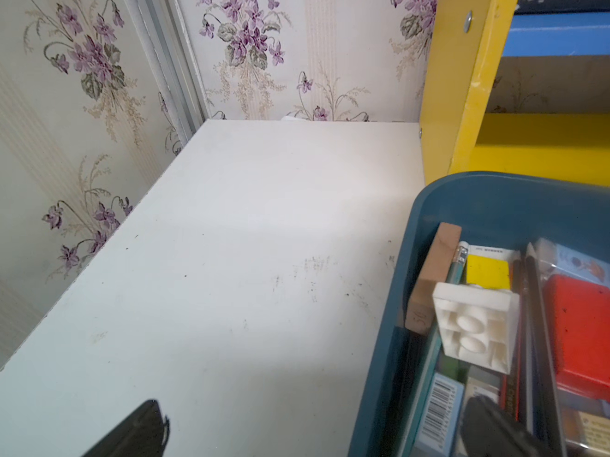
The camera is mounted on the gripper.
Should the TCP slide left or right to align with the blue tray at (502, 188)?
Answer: right
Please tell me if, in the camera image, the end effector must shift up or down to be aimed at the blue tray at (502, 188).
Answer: up
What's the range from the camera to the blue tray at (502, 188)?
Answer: 20.4 cm
